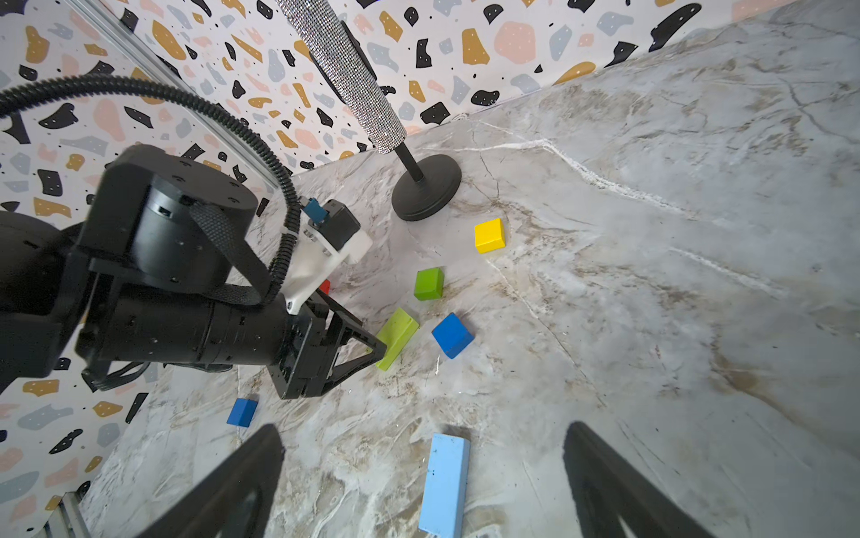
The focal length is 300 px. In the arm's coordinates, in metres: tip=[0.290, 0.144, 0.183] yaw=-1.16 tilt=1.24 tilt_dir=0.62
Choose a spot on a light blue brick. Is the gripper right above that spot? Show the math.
Light blue brick: at (445, 484)
Going straight down, the gripper lands at: (543, 495)
Gap right in the picture ≈ -0.066 m
Gap up in the picture ≈ 0.008 m
Picture right, in the arm's axes = (cos(yaw), sin(yaw)) = (cos(-1.16), sin(-1.16)) = (0.399, -0.917)
Picture up, in the arm's axes = (-sin(yaw), cos(yaw)) = (0.917, 0.399)
Move = gap right · picture right + gap up · picture up = -0.066 · (0.399, -0.917) + 0.008 · (0.917, 0.399) = (-0.019, 0.064) m
Goal = tip + move = (0.290, 0.144) + (-0.019, 0.064) = (0.271, 0.208) m
Length of the move = √((-0.019)² + 0.064²) = 0.067 m
Lined up (within 0.02 m)? 0.067 ≥ 0.02, so no
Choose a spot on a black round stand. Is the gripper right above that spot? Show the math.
Black round stand: at (426, 186)
Going straight down, the gripper lands at: (543, 495)
Gap right in the picture ≈ -0.069 m
Gap up in the picture ≈ 0.341 m
Picture right, in the arm's axes = (cos(yaw), sin(yaw)) = (cos(-1.16), sin(-1.16)) = (0.399, -0.917)
Picture up, in the arm's axes = (-sin(yaw), cos(yaw)) = (0.917, 0.399)
Move = gap right · picture right + gap up · picture up = -0.069 · (0.399, -0.917) + 0.341 · (0.917, 0.399) = (0.285, 0.199) m
Goal = tip + move = (0.290, 0.144) + (0.285, 0.199) = (0.575, 0.343) m
Length of the move = √(0.285² + 0.199²) = 0.348 m
Lined up (within 0.02 m)? 0.348 ≥ 0.02, so no
